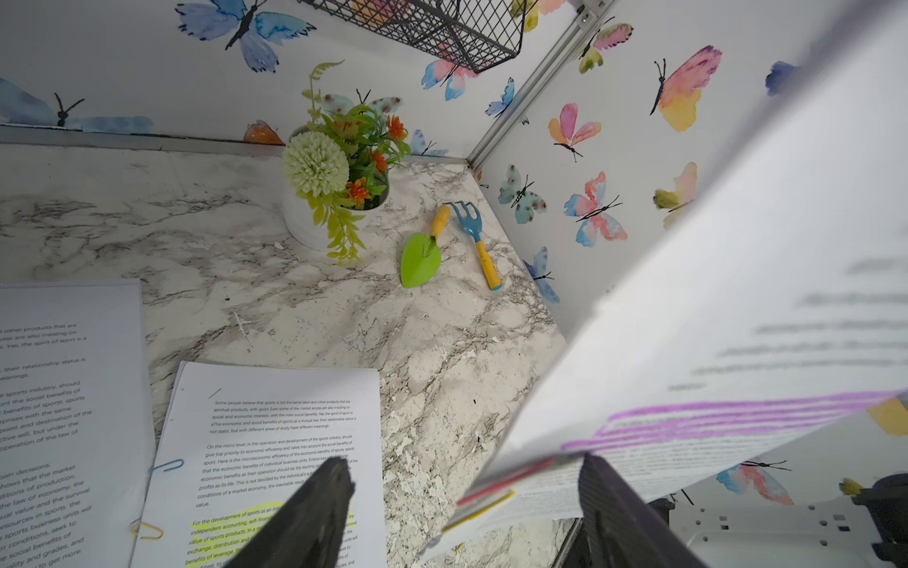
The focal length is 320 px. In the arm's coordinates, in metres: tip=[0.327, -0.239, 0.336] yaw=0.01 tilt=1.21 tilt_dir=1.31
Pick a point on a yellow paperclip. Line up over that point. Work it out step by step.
Yellow paperclip: pixel (140, 523)
Spot straight below the gripper: (458, 469)
Error right in the image ≈ -0.090 m
Error up in the image ≈ -0.002 m
Image right, in the arm's axes = (cos(yaw), sin(yaw)) = (cos(0.01), sin(0.01)) = (1.000, 0.010)
Image up, in the arm's axes = (-sin(yaw), cos(yaw)) = (-0.010, 1.000)
Move = error right × image right + error up × image up = -0.090 × (1.000, 0.010) + (-0.002) × (-0.010, 1.000) = (-0.090, -0.003) m
Goal = tip + move = (0.327, -0.239) + (-0.090, -0.003) = (0.237, -0.242) m
Distance to move = √((-0.090)² + (-0.003)²) = 0.090 m
Already lined up (within 0.02 m)? 0.090 ≥ 0.02, so no
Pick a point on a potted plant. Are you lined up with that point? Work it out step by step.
Potted plant: pixel (342, 152)
Spot straight below the gripper: (458, 469)
Error right in the image ≈ -0.054 m
Error up in the image ≈ 0.305 m
Image right, in the arm's axes = (cos(yaw), sin(yaw)) = (cos(0.01), sin(0.01)) = (1.000, 0.010)
Image up, in the arm's axes = (-sin(yaw), cos(yaw)) = (-0.010, 1.000)
Move = error right × image right + error up × image up = -0.054 × (1.000, 0.010) + 0.305 × (-0.010, 1.000) = (-0.057, 0.304) m
Goal = tip + move = (0.327, -0.239) + (-0.057, 0.304) = (0.270, 0.065) m
Distance to move = √((-0.057)² + 0.304²) = 0.309 m
Lined up (within 0.02 m)? 0.309 ≥ 0.02, so no
